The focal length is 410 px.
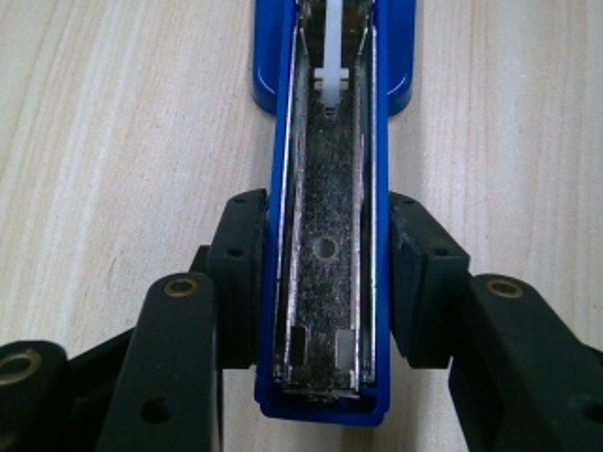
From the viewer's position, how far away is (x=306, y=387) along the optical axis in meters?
0.08

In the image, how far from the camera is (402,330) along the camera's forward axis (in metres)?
0.08

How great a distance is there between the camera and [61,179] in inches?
5.09

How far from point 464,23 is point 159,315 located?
0.14m

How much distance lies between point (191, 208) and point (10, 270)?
59 mm

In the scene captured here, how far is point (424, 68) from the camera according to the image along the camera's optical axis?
0.13 m

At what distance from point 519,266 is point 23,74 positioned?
174 millimetres

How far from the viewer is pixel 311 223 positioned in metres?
0.09

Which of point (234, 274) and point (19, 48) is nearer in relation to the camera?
point (234, 274)

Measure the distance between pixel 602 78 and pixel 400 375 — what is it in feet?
0.37

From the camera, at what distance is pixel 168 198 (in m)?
0.13

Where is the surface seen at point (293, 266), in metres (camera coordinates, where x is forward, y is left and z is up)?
(0.086, 0.002, -0.008)

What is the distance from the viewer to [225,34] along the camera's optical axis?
0.462ft

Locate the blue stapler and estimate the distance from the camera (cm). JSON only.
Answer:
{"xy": [326, 234], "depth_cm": 8.7}

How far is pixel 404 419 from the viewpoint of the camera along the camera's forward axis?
0.11 m

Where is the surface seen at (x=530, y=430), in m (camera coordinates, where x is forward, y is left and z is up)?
(0.049, -0.027, -0.024)

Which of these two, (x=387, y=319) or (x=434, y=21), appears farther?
(x=434, y=21)
